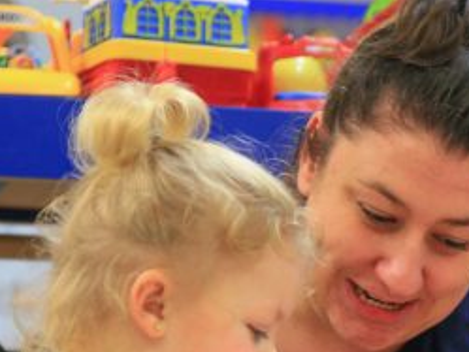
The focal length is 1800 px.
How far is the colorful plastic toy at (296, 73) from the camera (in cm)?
197.1
